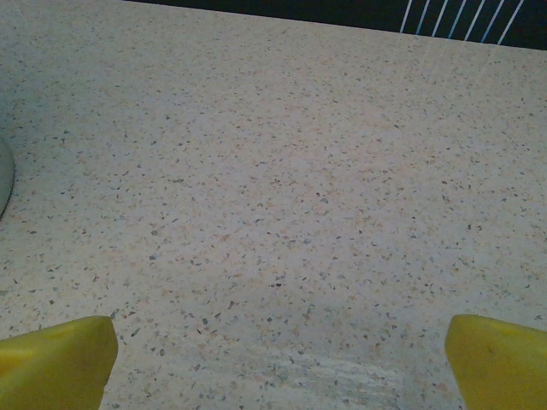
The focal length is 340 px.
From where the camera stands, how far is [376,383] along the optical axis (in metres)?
0.155

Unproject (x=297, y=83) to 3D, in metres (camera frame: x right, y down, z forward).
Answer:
(0.021, -0.118, 0.313)

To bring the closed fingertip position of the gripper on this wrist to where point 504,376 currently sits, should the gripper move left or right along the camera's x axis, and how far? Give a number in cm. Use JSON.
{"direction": "right", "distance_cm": 4.8}

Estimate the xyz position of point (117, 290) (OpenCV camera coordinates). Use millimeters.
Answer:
(-85, 44, 179)

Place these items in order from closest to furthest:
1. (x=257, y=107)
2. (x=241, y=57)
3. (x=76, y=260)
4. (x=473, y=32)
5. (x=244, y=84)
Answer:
1. (x=76, y=260)
2. (x=257, y=107)
3. (x=244, y=84)
4. (x=241, y=57)
5. (x=473, y=32)

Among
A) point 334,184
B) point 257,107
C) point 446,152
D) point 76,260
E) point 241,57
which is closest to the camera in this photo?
point 76,260

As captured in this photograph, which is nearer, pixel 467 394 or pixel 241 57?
pixel 467 394

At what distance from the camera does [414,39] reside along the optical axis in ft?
1.243

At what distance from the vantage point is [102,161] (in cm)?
24.1

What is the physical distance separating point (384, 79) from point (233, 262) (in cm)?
24.1

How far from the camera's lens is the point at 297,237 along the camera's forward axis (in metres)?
0.205

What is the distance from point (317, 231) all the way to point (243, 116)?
12.6cm

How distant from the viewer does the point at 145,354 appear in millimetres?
160

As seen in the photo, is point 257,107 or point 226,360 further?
point 257,107

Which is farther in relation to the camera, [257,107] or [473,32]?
[473,32]

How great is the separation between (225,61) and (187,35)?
2.85 inches

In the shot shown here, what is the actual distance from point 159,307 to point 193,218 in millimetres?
60

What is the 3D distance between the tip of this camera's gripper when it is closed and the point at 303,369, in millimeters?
78

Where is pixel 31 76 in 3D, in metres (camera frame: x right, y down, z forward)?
(-0.226, -0.123, 0.307)

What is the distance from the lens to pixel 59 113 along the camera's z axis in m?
0.275

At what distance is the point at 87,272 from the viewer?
18.6cm

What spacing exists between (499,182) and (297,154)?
5.82 inches

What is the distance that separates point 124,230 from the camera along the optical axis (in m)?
0.204

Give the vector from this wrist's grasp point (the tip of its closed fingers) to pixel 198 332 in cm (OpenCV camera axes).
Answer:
(-3.9, 2.8, 7.4)

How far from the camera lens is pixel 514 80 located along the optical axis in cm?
33.0

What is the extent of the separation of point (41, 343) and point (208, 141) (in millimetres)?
202

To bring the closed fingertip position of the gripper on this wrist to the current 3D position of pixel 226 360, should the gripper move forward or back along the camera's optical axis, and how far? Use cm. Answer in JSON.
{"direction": "forward", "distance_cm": 6.6}
